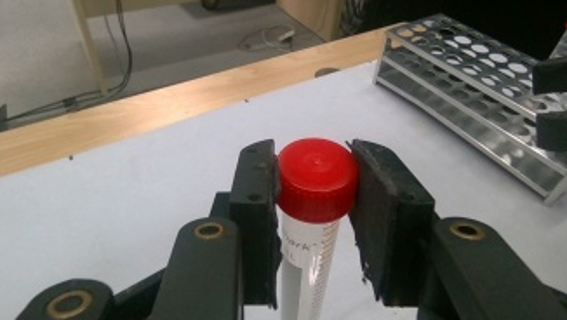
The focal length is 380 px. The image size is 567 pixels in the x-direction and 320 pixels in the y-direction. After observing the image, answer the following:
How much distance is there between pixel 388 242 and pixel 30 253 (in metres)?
0.311

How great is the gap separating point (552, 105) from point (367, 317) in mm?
263

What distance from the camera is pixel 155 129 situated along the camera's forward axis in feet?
1.337

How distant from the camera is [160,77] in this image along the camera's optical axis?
171.1 centimetres

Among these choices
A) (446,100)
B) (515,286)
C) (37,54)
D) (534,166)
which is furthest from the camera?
(37,54)

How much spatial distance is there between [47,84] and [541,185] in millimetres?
1850

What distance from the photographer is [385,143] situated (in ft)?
1.354

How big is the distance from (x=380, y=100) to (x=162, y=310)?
0.452 metres

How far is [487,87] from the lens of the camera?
372 mm

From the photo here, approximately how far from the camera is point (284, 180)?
10.1 cm

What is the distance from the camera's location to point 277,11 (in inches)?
92.15

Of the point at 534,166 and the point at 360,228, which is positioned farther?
the point at 534,166

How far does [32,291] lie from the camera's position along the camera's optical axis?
0.268 meters

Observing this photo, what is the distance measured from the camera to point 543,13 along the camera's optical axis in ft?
3.176

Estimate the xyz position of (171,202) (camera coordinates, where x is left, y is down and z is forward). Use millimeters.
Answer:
(101, 38, 337)

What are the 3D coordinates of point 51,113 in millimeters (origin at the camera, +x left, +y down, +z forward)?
(931, -185, 1487)

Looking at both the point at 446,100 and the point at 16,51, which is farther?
the point at 16,51

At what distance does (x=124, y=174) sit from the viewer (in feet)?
1.172

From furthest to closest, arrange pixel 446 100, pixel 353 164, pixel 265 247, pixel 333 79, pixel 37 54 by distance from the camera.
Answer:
pixel 37 54
pixel 333 79
pixel 446 100
pixel 353 164
pixel 265 247

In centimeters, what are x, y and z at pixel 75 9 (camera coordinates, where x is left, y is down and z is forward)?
(74.2, -53.7, 133.0)

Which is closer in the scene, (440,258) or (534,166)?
(440,258)

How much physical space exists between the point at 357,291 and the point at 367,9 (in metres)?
1.500

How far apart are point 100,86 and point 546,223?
1.625 metres
